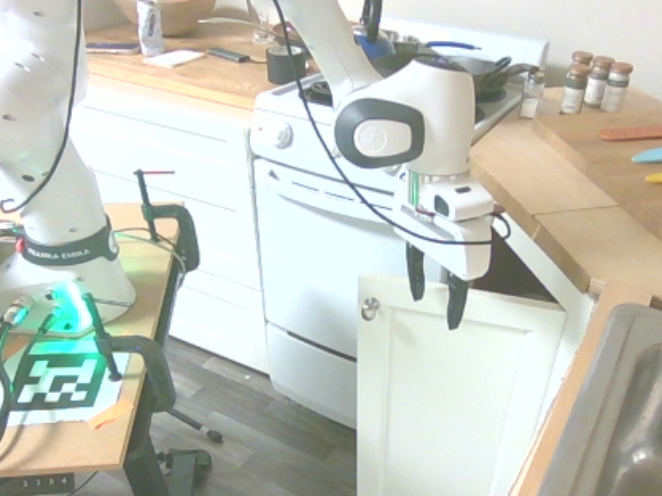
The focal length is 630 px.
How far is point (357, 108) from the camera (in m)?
0.738
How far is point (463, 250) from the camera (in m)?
0.785
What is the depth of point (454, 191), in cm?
78.6
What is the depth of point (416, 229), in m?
0.890
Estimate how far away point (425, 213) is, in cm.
83.3
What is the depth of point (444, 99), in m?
0.742
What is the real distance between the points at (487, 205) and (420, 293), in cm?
21.8
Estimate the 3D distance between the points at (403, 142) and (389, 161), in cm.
2.9
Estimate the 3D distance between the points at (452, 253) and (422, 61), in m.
0.236
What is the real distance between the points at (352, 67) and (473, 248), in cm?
29.0
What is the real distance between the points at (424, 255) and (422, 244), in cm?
4.8
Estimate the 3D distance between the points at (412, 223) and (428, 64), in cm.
22.7
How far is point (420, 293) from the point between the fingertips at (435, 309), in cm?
4.0
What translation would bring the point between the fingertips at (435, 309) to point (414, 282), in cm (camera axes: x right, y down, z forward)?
-3.0, -4.1, 1.5
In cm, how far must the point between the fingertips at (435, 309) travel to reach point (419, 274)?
5.8
